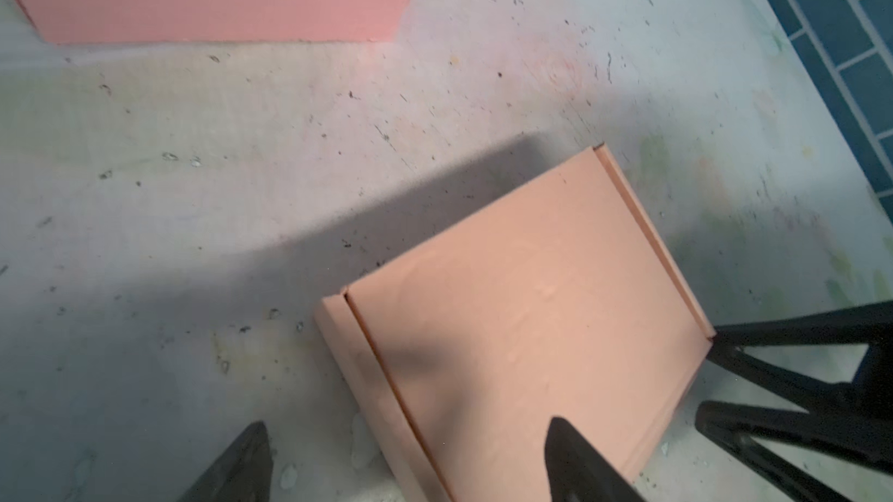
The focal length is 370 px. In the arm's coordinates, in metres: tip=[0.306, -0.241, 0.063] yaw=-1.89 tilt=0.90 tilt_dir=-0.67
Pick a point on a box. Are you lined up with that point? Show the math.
Box: pixel (523, 320)
Spot straight below the gripper: (383, 430)
Error right in the picture ≈ 0.054 m
Error up in the picture ≈ 0.031 m
Picture right, in the arm's axes = (cos(yaw), sin(yaw)) = (cos(-1.89), sin(-1.89)) = (-0.314, -0.949)
Picture up, in the arm's axes = (-sin(yaw), cos(yaw)) = (0.949, -0.314)
Move = error right * picture right + error up * picture up = 0.054 * (-0.314, -0.949) + 0.031 * (0.949, -0.314) = (0.012, -0.061) m
Goal = tip + move = (0.306, -0.241) + (0.012, -0.061) = (0.318, -0.302) m
Length of the move = sqrt(0.012^2 + (-0.061)^2) = 0.062 m
Lined up (within 0.02 m)? 0.062 >= 0.02, so no
